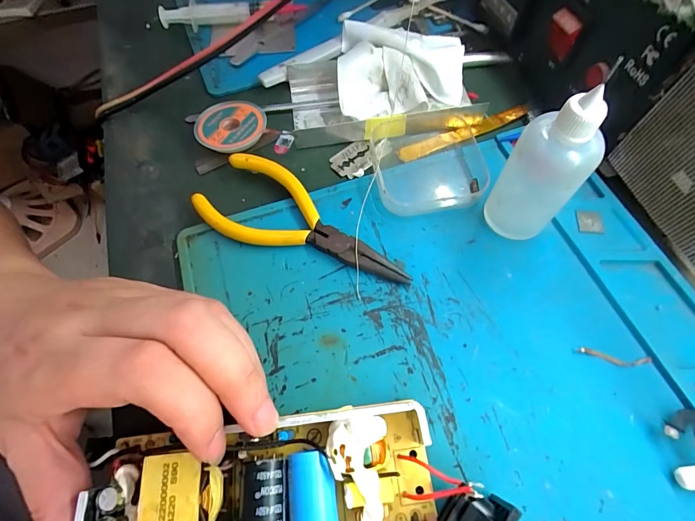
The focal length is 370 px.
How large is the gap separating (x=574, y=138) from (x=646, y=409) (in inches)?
4.96

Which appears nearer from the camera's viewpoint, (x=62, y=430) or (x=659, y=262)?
(x=62, y=430)

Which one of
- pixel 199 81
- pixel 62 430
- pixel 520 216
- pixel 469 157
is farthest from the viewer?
pixel 199 81

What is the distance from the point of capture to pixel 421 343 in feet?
0.597

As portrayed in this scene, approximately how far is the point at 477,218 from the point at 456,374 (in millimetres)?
90

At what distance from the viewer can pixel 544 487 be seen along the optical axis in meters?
0.154

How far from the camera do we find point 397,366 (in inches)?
6.97

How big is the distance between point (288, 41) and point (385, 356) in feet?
0.843

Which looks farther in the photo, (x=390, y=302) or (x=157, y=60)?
(x=157, y=60)

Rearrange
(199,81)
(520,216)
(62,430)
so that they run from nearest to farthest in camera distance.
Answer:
(62,430), (520,216), (199,81)

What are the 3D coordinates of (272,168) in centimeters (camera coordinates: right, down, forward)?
(-4.5, -5.5, 22.1)

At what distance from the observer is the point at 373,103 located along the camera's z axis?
0.253 metres

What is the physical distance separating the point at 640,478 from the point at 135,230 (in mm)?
281

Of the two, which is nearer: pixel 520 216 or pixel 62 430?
pixel 62 430

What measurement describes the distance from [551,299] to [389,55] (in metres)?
0.186

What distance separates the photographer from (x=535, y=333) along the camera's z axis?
0.183 metres

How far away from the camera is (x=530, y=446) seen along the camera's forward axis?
161 millimetres

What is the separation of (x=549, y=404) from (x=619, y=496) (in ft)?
0.133

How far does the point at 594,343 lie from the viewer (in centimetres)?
18.0

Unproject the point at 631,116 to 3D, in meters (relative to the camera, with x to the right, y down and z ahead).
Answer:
(0.150, -0.076, 0.193)

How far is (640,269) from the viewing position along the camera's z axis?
0.638ft

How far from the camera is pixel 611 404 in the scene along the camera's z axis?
167 millimetres

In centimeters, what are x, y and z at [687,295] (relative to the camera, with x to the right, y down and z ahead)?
(17.1, 1.8, 18.4)
